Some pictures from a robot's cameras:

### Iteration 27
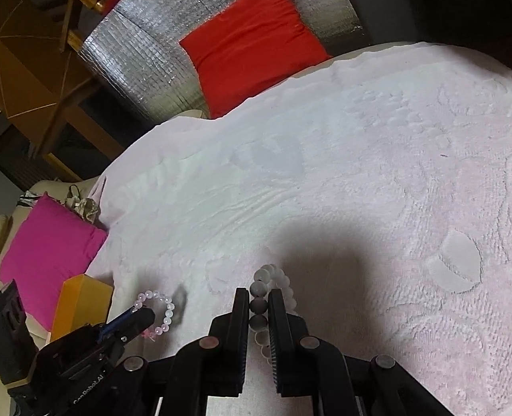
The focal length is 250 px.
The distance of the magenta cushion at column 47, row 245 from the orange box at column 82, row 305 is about 17.0 inches.

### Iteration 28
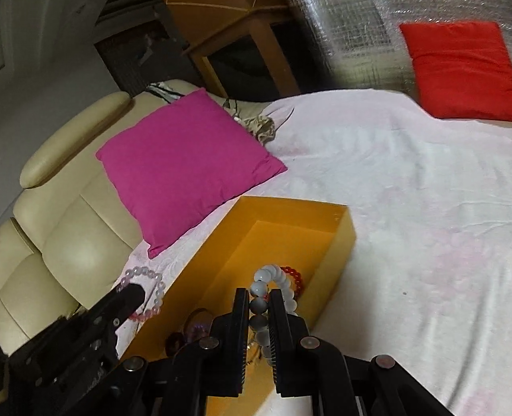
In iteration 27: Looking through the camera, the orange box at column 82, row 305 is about 11.8 inches away.
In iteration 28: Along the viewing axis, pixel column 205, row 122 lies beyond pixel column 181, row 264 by 5.2 inches.
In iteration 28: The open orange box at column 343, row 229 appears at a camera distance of 10.8 inches.
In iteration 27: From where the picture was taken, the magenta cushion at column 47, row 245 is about 21.3 inches away.
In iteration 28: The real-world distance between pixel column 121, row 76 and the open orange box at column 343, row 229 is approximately 189.3 inches.
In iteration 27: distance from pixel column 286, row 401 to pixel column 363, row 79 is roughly 16.7 inches
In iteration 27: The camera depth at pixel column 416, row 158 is 7.6 inches.
